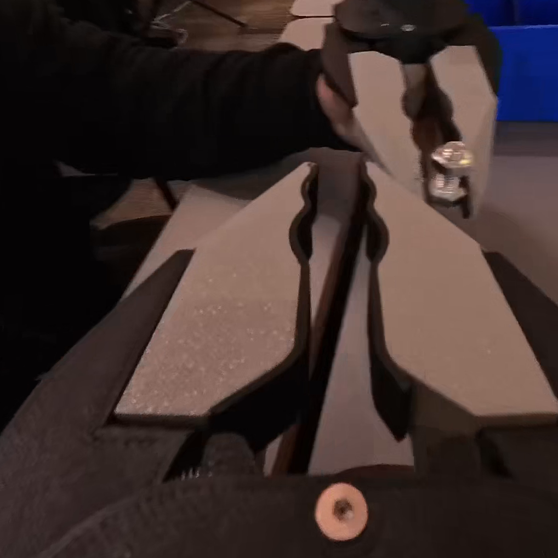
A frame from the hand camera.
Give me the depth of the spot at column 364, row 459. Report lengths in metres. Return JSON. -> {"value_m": 0.269}
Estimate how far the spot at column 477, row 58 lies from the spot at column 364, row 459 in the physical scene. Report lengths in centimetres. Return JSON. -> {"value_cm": 22.9}
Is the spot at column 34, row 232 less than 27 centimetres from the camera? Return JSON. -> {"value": false}
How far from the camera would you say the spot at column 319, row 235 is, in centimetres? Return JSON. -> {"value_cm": 36.4}
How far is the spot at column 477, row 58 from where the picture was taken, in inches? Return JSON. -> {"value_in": 7.7}
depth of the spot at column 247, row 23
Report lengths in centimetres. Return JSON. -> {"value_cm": 221.1}
